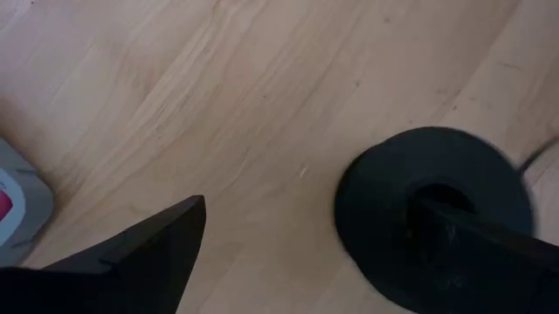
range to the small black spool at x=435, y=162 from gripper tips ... 6.1 cm.
